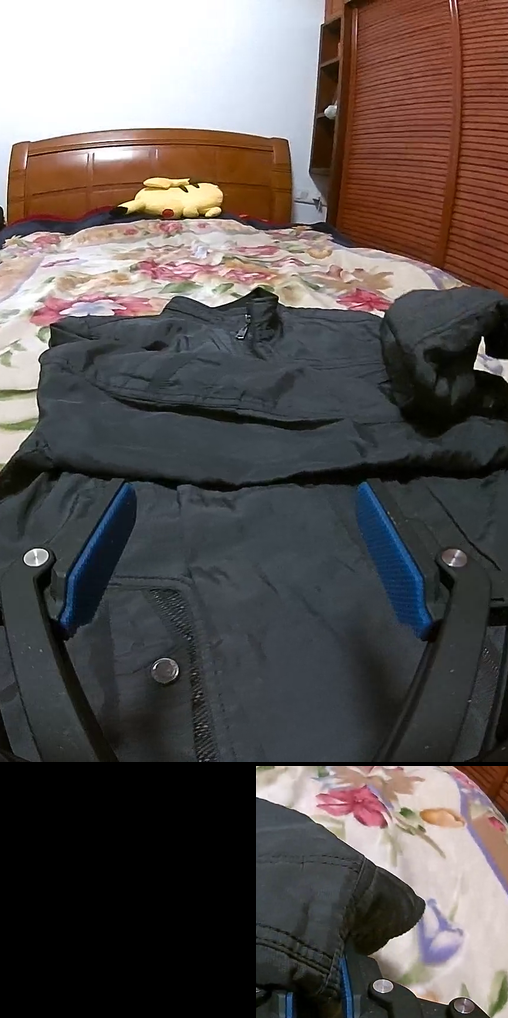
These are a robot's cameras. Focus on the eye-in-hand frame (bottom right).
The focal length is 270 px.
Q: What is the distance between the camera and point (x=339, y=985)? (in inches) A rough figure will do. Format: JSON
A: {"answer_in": 3}
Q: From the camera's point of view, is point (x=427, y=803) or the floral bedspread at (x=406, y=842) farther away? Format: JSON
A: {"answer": "point (x=427, y=803)"}
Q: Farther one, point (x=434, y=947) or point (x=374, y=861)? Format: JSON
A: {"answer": "point (x=374, y=861)"}
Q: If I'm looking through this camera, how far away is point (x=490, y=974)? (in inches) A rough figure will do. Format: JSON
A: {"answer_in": 11}
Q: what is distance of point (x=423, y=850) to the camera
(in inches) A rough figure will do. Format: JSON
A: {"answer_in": 16}
